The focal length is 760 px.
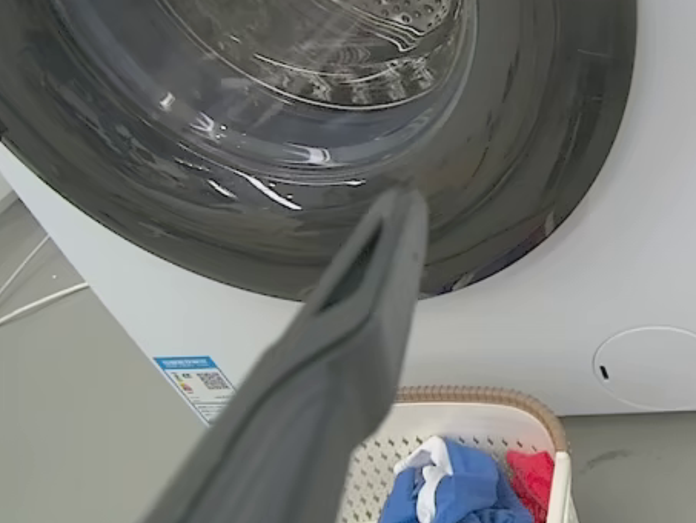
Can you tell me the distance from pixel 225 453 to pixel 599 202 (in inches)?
18.69

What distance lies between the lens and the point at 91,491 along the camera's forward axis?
3.169 feet

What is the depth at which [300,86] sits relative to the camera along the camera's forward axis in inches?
23.51

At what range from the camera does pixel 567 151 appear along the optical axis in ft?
1.471

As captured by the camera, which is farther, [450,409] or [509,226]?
[450,409]

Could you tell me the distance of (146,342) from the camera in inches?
32.13

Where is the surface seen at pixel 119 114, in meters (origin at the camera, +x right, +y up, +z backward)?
(-0.165, 0.111, -0.617)

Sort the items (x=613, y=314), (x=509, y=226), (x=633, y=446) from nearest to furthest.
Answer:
1. (x=509, y=226)
2. (x=613, y=314)
3. (x=633, y=446)

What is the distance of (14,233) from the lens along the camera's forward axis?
1.576 metres

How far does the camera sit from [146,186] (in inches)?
24.77

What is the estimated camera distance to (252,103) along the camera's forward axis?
627 millimetres

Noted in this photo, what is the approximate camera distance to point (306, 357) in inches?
3.50

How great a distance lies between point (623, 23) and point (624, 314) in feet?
0.907

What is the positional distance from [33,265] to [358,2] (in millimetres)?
1107

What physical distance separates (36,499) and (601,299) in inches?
28.08

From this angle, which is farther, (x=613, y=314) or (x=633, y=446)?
(x=633, y=446)

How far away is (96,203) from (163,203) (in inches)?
2.03

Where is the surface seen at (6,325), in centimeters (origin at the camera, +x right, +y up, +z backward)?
(-50.7, -9.0, -135.9)

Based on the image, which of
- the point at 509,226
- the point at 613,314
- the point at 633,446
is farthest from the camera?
the point at 633,446

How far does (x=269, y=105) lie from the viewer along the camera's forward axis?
2.041 feet

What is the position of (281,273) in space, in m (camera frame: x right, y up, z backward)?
(-0.049, -0.007, -0.630)

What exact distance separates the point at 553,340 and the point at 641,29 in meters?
0.295
